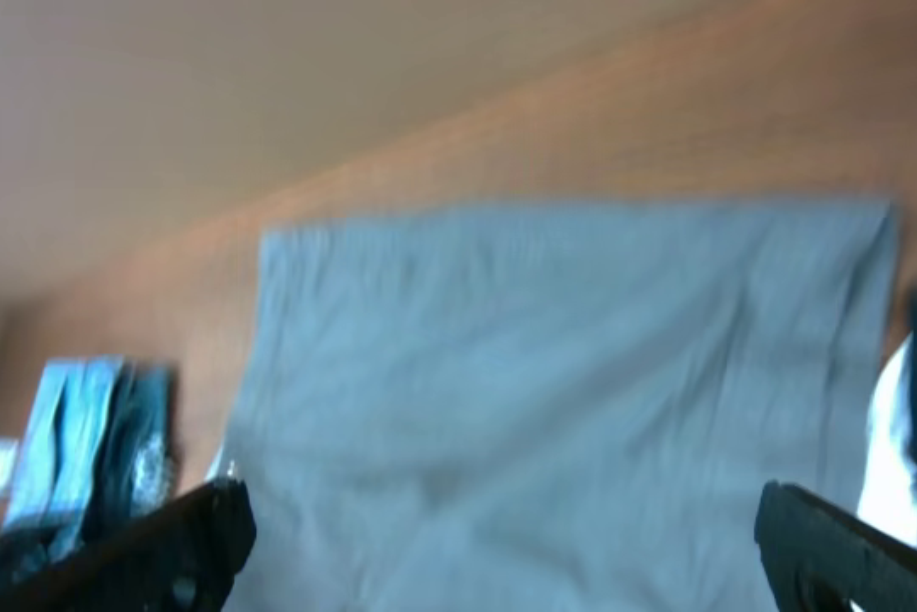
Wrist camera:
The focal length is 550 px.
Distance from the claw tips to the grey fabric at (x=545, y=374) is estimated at 28.2 centimeters.
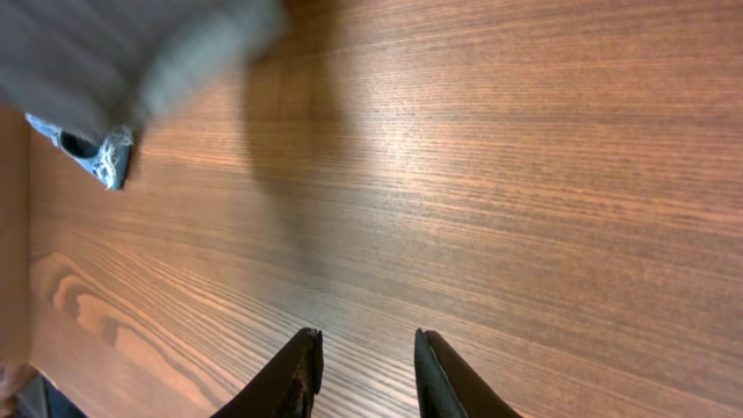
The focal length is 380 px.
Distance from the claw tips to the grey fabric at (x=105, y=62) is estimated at 22.8 centimeters.
